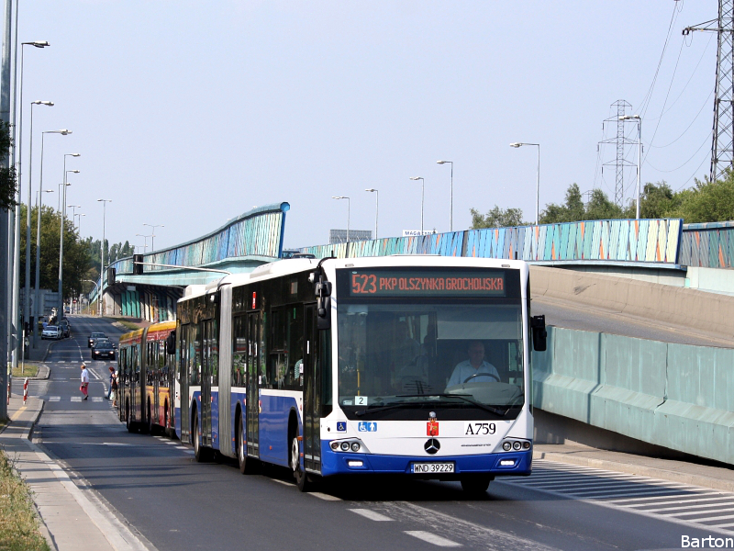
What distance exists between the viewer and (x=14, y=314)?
2428 inches

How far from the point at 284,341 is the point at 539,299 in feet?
115

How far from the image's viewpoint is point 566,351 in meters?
25.0

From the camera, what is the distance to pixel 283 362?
15.6 meters

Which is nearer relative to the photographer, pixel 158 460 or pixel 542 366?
pixel 158 460

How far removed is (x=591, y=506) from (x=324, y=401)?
126 inches

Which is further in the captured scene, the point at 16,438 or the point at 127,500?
the point at 16,438

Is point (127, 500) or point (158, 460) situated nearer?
point (127, 500)

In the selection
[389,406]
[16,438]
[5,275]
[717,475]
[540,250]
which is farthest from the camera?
[540,250]

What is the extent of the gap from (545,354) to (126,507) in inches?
565

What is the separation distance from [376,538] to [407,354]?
326cm

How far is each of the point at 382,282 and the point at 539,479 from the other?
507 cm

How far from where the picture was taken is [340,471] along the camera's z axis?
13.2 m

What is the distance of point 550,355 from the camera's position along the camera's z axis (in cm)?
2587

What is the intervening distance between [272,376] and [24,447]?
8.54m

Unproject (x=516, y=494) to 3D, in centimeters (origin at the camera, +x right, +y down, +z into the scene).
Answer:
(186, 274, 1488)

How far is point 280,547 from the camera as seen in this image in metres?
9.99

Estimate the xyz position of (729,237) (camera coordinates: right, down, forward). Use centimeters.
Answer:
(1450, -152, 4759)

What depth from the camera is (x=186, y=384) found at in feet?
77.3

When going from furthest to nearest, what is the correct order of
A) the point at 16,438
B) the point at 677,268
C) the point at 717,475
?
the point at 677,268
the point at 16,438
the point at 717,475

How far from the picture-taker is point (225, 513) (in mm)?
12624

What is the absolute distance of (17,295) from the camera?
57116mm

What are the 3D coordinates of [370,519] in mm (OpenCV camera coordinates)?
(32, 2454, 11977)
